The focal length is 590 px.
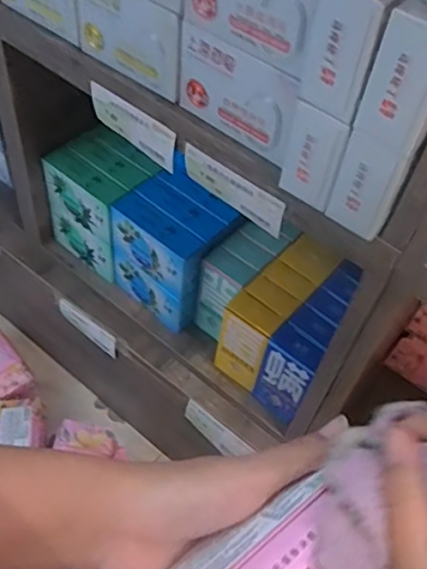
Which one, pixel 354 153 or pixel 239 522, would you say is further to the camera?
pixel 354 153

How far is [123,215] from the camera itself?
60.8 centimetres

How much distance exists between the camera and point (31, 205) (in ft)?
2.32

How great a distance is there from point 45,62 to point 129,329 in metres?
0.31

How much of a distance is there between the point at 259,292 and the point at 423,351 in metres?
0.20

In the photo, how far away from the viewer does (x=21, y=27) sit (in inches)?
19.72

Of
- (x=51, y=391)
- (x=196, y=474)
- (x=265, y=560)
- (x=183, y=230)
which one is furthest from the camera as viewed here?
(x=51, y=391)

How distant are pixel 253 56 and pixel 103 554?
285 mm

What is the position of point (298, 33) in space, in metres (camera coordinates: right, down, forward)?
(0.046, -0.136, 0.327)

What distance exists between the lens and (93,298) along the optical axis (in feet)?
2.37

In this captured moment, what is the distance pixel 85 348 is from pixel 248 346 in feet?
1.21

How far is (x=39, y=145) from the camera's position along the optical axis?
629 mm

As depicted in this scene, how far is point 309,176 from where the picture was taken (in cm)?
36.6

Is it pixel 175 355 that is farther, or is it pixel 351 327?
pixel 175 355

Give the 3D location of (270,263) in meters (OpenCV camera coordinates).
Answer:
(0.057, -0.021, 0.600)

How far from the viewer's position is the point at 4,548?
245 millimetres

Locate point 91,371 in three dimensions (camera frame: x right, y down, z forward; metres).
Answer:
(-0.183, 0.131, 0.878)

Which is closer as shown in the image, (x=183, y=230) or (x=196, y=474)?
(x=196, y=474)

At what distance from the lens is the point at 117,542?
256 mm

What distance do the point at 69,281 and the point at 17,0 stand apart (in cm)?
33.5

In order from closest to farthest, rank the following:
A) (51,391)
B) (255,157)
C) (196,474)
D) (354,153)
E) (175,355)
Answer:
1. (196,474)
2. (354,153)
3. (255,157)
4. (175,355)
5. (51,391)

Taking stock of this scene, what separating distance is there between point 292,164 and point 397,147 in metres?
0.07

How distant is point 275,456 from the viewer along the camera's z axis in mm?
280
